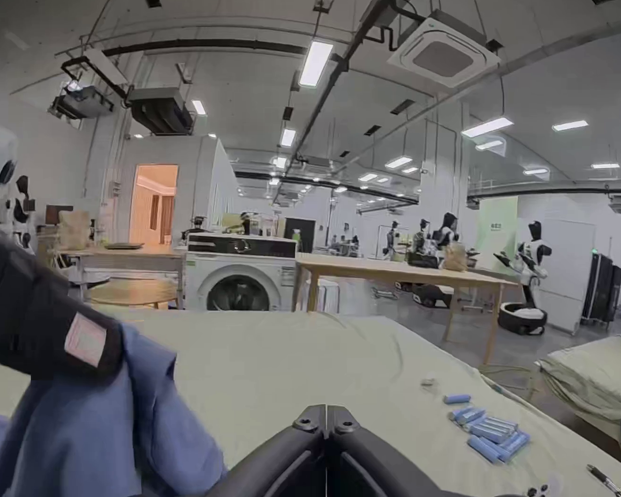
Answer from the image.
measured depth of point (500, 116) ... 3.62 m
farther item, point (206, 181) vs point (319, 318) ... Point (206, 181)
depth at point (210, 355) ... 0.57 m
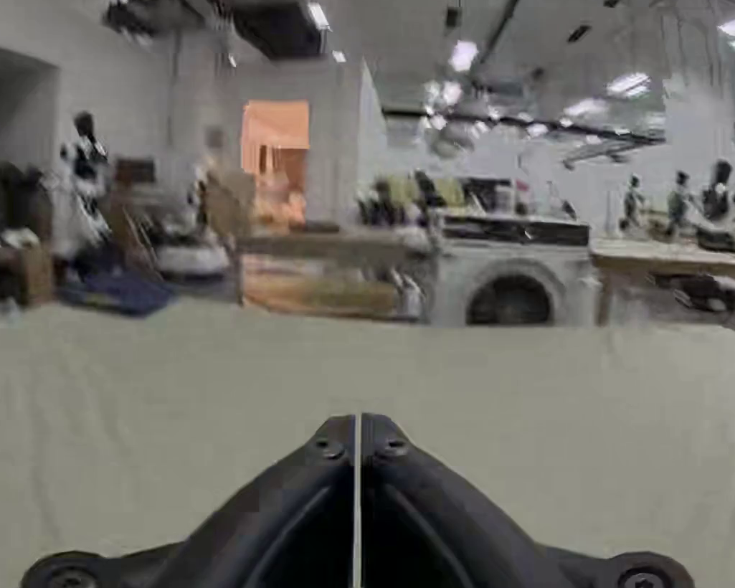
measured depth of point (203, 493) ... 0.38 m
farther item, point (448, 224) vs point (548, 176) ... Point (548, 176)
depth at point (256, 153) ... 6.19 m
